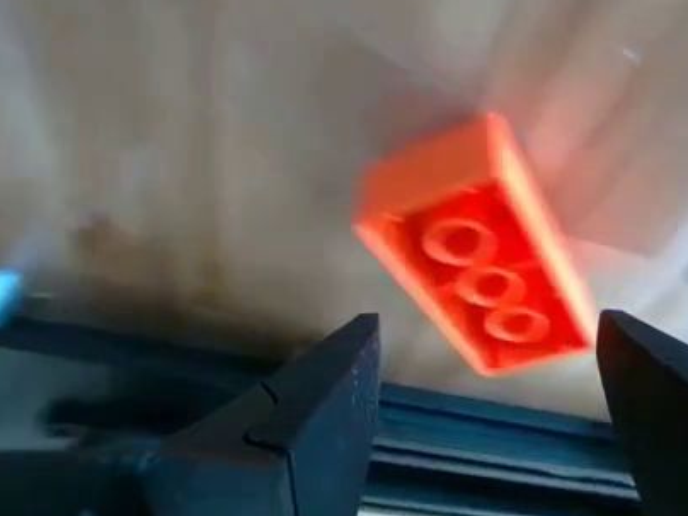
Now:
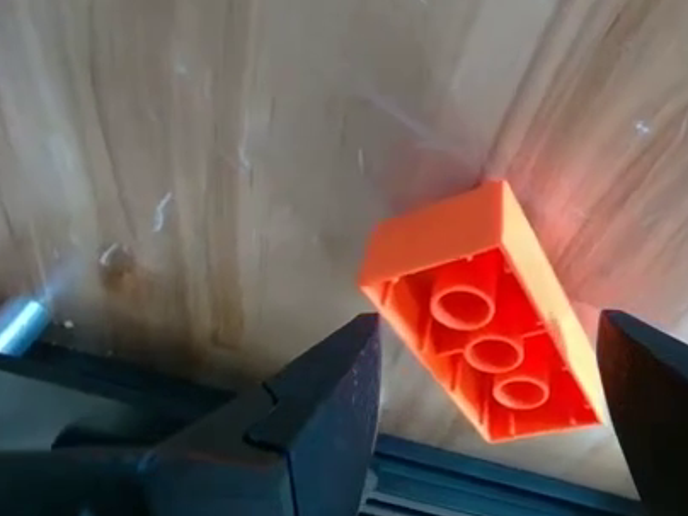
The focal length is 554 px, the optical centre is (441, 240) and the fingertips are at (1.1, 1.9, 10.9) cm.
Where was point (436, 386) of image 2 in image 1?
[431, 325]
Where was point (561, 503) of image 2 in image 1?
[545, 432]
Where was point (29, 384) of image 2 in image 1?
[14, 355]
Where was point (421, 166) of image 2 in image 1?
[409, 102]
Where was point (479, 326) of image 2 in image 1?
[474, 259]
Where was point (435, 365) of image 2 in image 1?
[430, 303]
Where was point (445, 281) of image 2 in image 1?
[439, 216]
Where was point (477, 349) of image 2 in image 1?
[473, 284]
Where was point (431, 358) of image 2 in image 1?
[426, 296]
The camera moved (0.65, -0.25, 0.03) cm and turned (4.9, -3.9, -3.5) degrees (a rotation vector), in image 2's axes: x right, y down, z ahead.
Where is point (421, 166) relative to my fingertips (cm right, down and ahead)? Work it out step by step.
In image 1: (409, 102)
Lens distortion: small
With the camera's turn undone = (409, 102) rotated by (-4.9, 3.9, 3.5) degrees = (454, 151)
Disparity in x = 454 − 421 = 33 px
Pixels from centre = 454 − 441 = 13 px
Depth = (focal length × move right − pixels from centre × move ahead) / disparity = (554 × 0.65 − 13 × 0.03) / 33 = (360.1 − 0.39) / 33 = 359.71 / 33 = 10.9 cm
Right of the camera = (x − centre x) × depth / focal length = (421 − 441) × 10.9 / 554 = -0.4 cm
Down from the camera = (y − centre y) × depth / focal length = (166 − 240) × 10.9 / 554 = -1.5 cm
From the fingertips = (right, down, depth) − fingertips = (-0.4, -1.5, 10.9) − (1.1, 1.9, 10.9) = (-1.5, -3.4, 0.0) cm
Between the fingers? no
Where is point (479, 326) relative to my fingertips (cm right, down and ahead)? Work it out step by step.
In image 1: (474, 259)
Lens distortion: small
With the camera's turn undone = (474, 259) rotated by (-4.9, 3.9, 3.5) degrees = (510, 310)
Disparity in x = 510 − 479 = 31 px
Pixels from centre = 510 − 441 = 69 px
Depth = (focal length × move right − pixels from centre × move ahead) / disparity = (554 × 0.65 − 69 × 0.03) / 31 = (360.1 − 2.07) / 31 = 358.03 / 31 = 11.5 cm
Right of the camera = (x − centre x) × depth / focal length = (479 − 441) × 11.5 / 554 = 0.8 cm
Down from the camera = (y − centre y) × depth / focal length = (326 − 240) × 11.5 / 554 = 1.8 cm
From the fingertips = (right, down, depth) − fingertips = (0.8, 1.8, 11.5) − (1.1, 1.9, 10.9) = (-0.3, -0.1, 0.6) cm
Between the fingers? maybe
